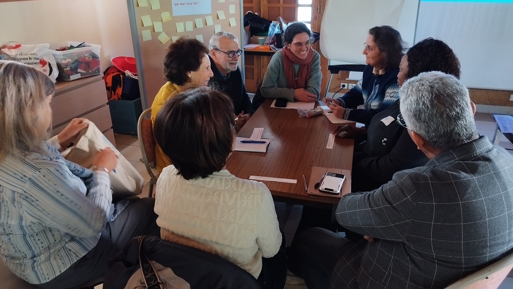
[request] Would you mind estimating how wide the plastic storage bin at 76,60 is in meters?
[reply] roughly 0.32 meters
[request] The paper on table at 273,179: how long in meters?
[reply] roughly 0.19 meters
